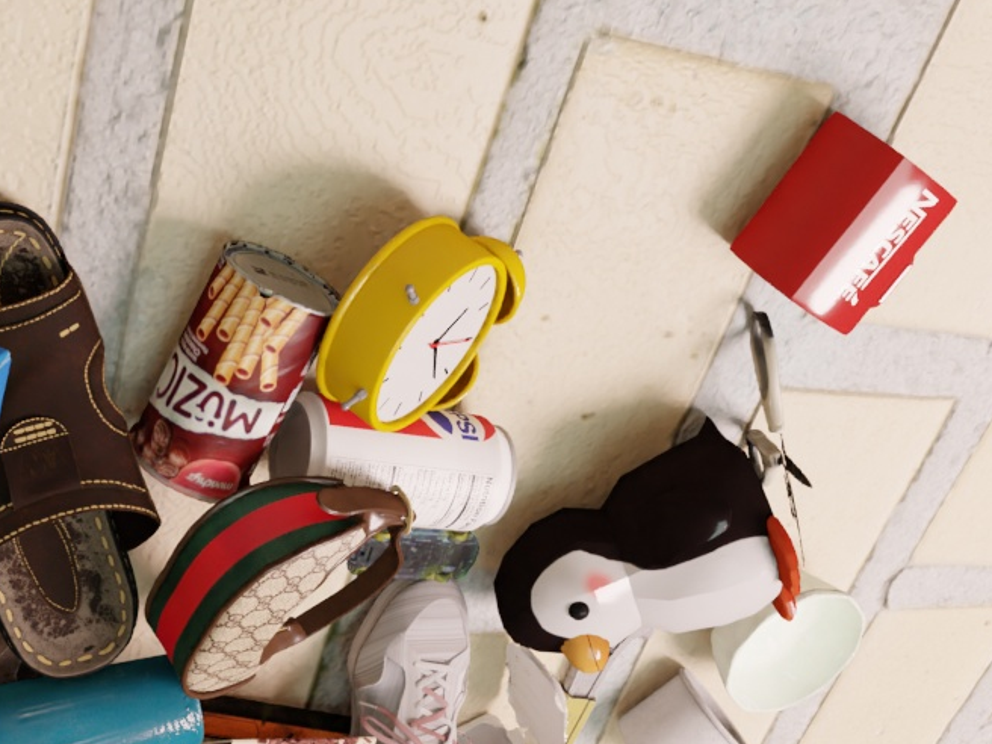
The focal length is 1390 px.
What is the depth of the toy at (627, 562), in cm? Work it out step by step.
Edges: (504, 629), (763, 477)
Physical size across the view ≈ 19.6 cm
Size in pixels = √((763 − 504)² + (629 − 477)²) = 300 px
Distance from the camera = focal length × physical size / size in pixels = 1390 × 19.6 / 300 = 90.8 cm
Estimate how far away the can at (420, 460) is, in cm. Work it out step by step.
Edges: (267, 449), (515, 483)
Physical size across the view ≈ 14.5 cm
Size in pixels = √((515 − 267)² + (483 − 449)²) = 250 px
Distance from the camera = focal length × physical size / size in pixels = 1390 × 14.5 / 250 = 80.6 cm
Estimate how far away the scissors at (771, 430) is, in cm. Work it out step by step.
Edges: (740, 304), (802, 562)
Physical size across the view ≈ 16.7 cm
Size in pixels = √((802 − 740)² + (562 − 304)²) = 265 px
Distance from the camera = focal length × physical size / size in pixels = 1390 × 16.7 / 265 = 87.6 cm
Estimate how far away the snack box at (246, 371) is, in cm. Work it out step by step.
Edges: (291, 258), (174, 489)
Physical size across the view ≈ 13.6 cm
Size in pixels = √((291 − 174)² + (489 − 258)²) = 259 px
Distance from the camera = focal length × physical size / size in pixels = 1390 × 13.6 / 259 = 73.0 cm
